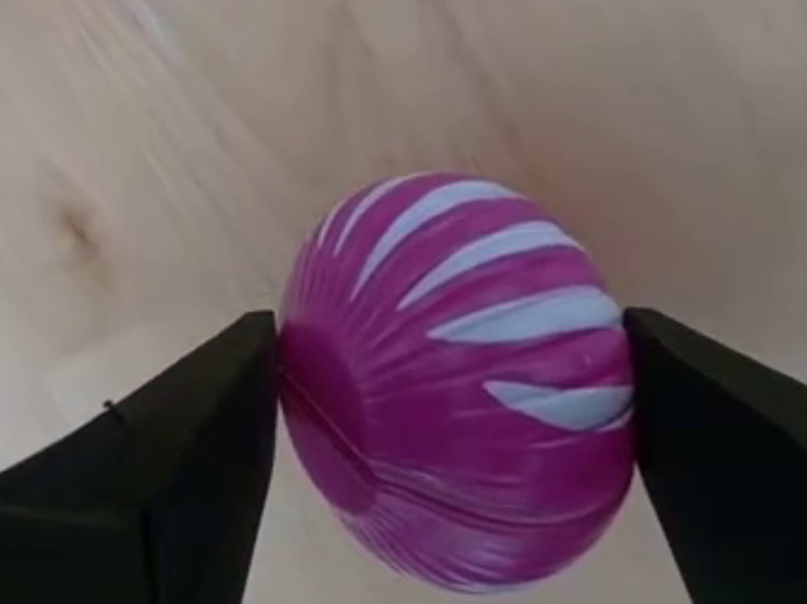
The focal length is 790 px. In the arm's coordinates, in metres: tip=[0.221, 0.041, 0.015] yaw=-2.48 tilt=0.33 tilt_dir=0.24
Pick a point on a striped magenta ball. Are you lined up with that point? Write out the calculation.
Striped magenta ball: pixel (460, 382)
Where the gripper would land: (445, 343)
Error right in the image ≈ 0.006 m
Error up in the image ≈ 0.004 m
Image right, in the arm's axes = (cos(yaw), sin(yaw)) = (cos(-2.48), sin(-2.48)) = (-0.789, -0.614)
Image up, in the arm's axes = (-sin(yaw), cos(yaw)) = (0.614, -0.789)
Move = error right × image right + error up × image up = 0.006 × (-0.789, -0.614) + 0.004 × (0.614, -0.789) = (-0.002, -0.007) m
Goal = tip + move = (0.221, 0.041) + (-0.002, -0.007) = (0.219, 0.034) m
Length of the move = √((-0.002)² + (-0.007)²) = 0.007 m
Lined up (within 0.02 m)? 0.007 < 0.02, so yes
